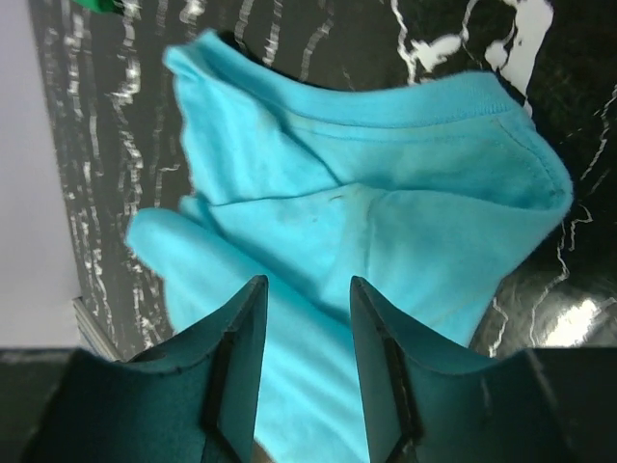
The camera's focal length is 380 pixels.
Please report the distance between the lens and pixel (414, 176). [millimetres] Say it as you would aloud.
one hundred sixty-one millimetres

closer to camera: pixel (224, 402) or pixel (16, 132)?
pixel (224, 402)

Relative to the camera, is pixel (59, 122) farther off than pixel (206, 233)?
yes

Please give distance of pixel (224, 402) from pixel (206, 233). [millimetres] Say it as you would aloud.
one hundred eighty-six millimetres

